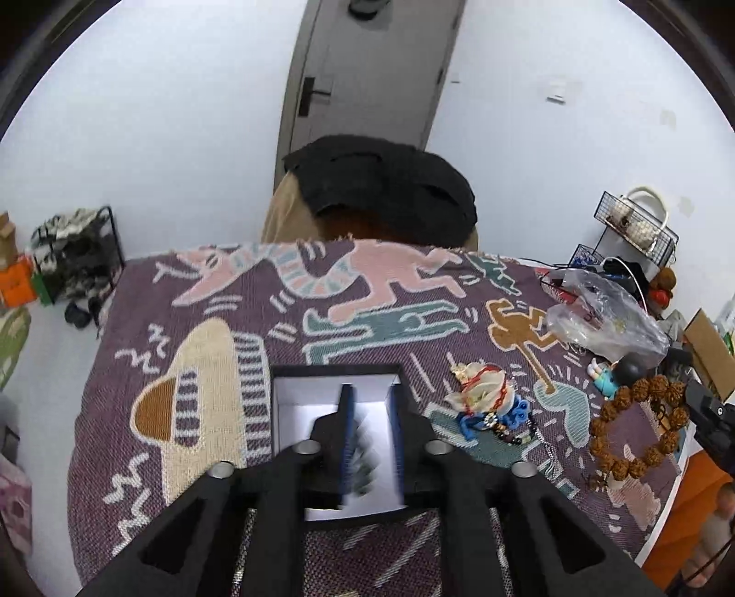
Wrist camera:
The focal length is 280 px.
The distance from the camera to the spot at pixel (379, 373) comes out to 22.6cm.
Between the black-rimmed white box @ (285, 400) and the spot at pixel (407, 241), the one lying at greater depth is the spot at pixel (407, 241).
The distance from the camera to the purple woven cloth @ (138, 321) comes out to 25.5cm.
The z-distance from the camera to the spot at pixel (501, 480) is 6.8cm.
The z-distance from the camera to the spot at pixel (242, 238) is 156.2cm.
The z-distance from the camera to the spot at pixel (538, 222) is 93.8cm.
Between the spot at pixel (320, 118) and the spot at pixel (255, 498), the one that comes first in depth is the spot at pixel (255, 498).
